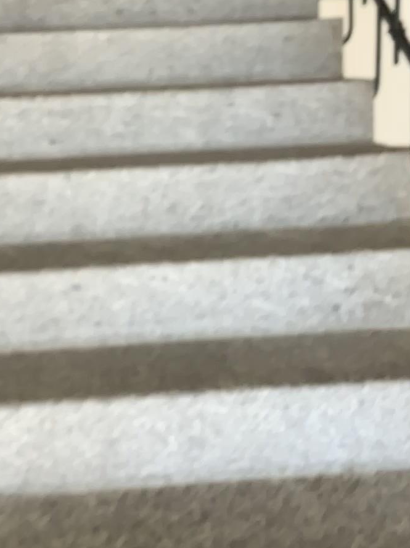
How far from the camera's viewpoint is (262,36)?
2.34 m

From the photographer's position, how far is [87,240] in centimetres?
186

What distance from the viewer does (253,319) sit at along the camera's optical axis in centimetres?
197

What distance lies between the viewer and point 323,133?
208 cm

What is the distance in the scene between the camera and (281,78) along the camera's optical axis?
225 cm

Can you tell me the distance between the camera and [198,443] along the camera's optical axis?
1.65 metres

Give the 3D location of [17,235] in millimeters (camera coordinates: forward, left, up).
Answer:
(1564, 296, 61)

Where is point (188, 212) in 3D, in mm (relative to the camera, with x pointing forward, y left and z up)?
(1882, 30, 117)

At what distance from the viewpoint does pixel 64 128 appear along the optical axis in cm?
187

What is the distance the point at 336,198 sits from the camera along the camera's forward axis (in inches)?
76.0

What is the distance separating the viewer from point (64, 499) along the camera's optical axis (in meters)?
1.61

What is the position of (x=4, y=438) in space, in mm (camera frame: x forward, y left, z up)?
(1615, 324, -265)
